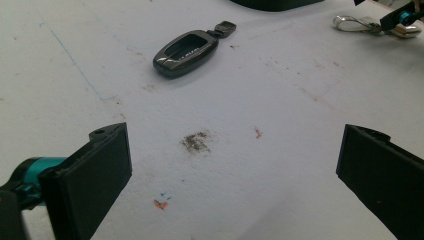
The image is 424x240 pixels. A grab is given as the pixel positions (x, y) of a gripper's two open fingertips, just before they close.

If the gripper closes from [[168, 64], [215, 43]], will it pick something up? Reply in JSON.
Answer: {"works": false, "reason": "too_narrow"}

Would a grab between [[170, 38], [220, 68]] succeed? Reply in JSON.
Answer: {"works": true}

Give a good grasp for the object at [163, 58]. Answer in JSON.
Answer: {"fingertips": [[169, 38], [220, 68]]}

